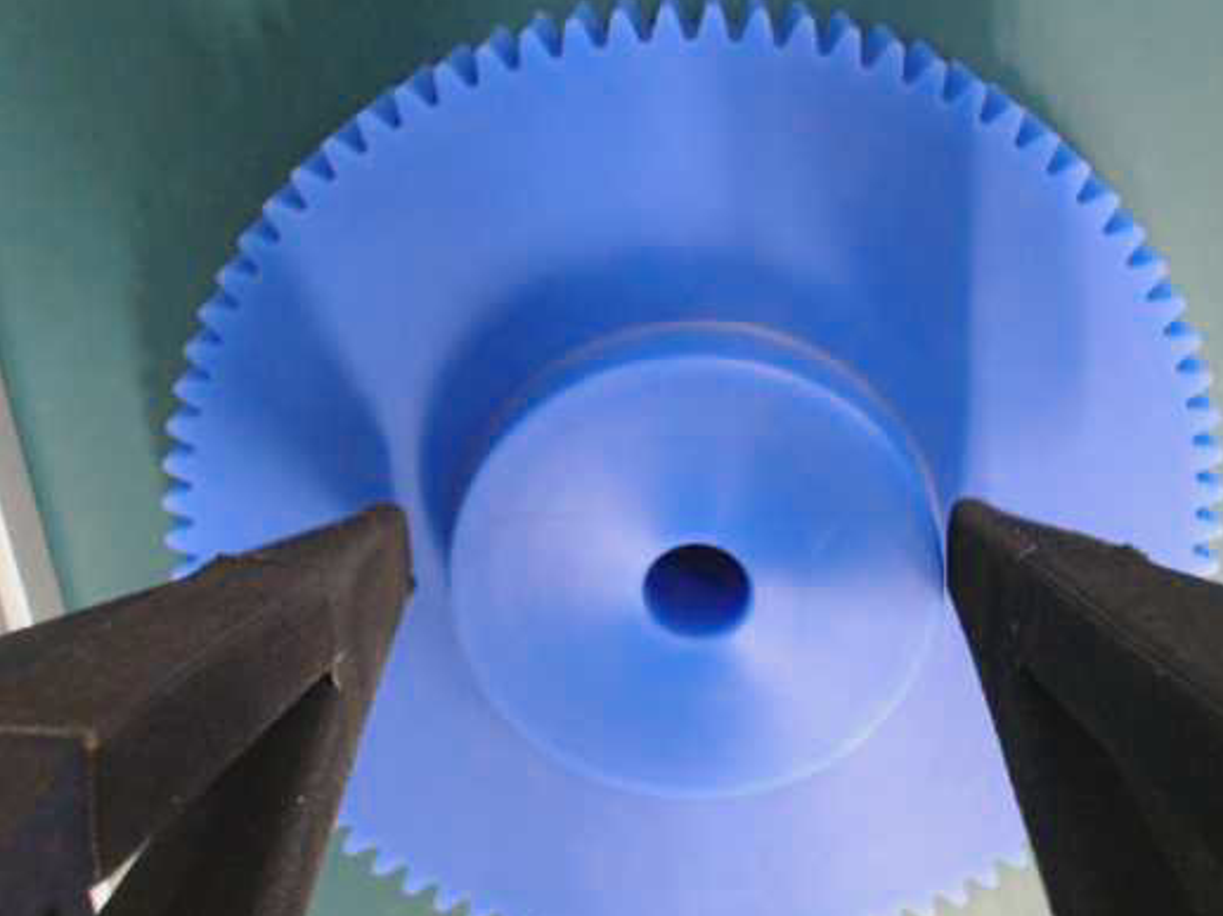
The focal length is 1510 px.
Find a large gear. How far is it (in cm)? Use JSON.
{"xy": [708, 263], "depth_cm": 17.5}
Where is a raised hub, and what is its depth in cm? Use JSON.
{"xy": [699, 689], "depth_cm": 18.5}
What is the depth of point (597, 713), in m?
0.19
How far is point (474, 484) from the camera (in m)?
0.17
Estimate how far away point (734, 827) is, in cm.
20.4
